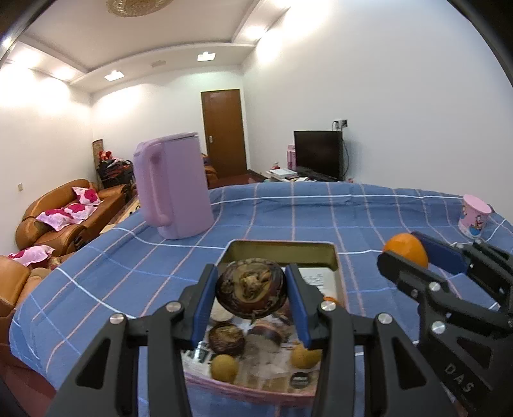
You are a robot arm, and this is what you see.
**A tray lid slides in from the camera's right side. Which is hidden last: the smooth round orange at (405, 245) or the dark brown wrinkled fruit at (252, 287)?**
The dark brown wrinkled fruit

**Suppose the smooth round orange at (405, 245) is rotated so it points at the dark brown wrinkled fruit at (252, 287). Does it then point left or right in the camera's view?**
Left

